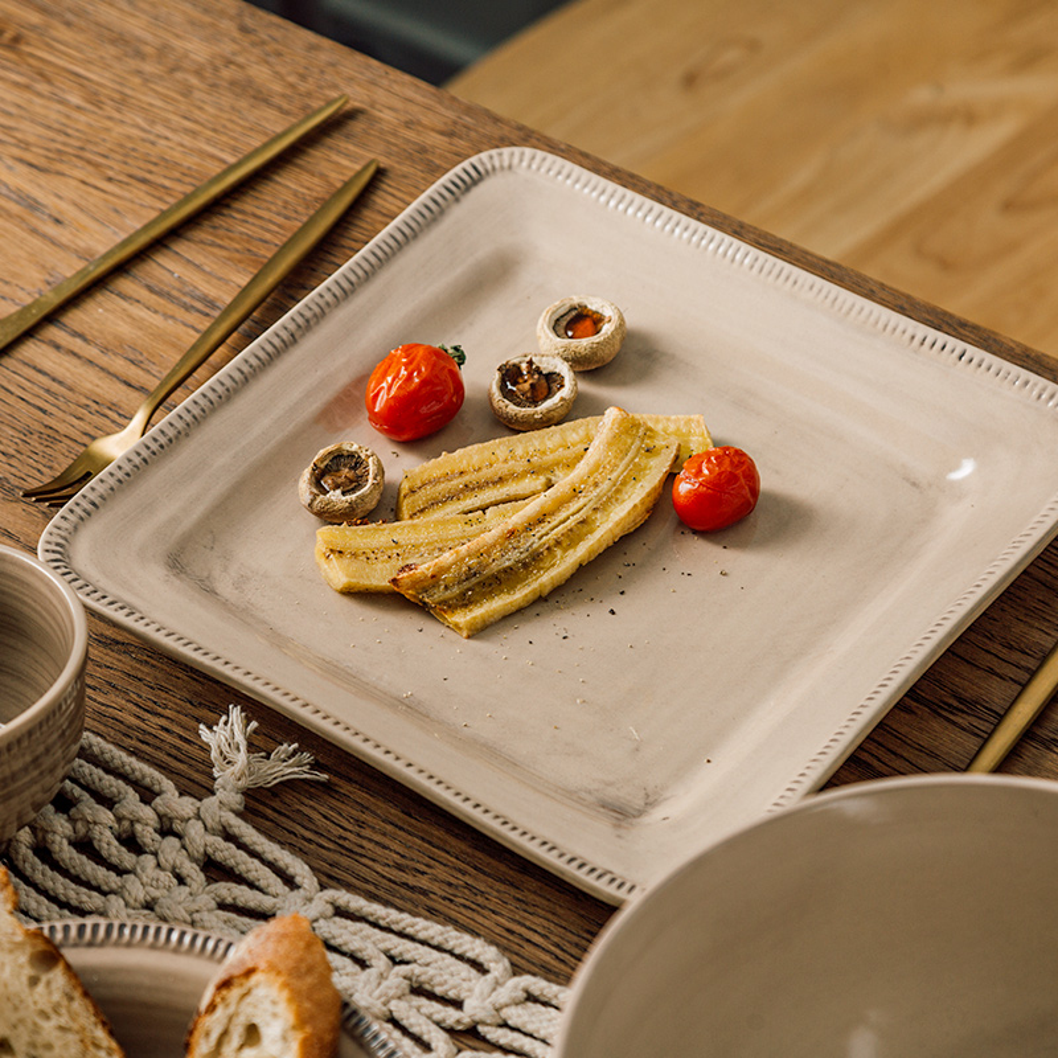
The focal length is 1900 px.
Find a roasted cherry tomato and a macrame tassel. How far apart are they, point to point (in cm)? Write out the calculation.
Roasted cherry tomato: pixel (415, 390), depth ≈ 71.3 cm
Macrame tassel: pixel (249, 762), depth ≈ 61.6 cm
Offset in the image plane ≈ 13.6 cm
Depth offset = 71.3 - 61.6 = 9.7 cm
Total distance = √(offset in the image plane² + depth offset²) = √(13.6² + 9.7²) = 16.7 cm
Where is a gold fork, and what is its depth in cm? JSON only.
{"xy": [205, 343], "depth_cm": 74.3}
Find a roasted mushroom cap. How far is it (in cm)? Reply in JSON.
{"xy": [532, 392], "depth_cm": 73.5}
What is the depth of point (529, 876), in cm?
60.2
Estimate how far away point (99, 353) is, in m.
0.750
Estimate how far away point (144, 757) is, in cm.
62.4
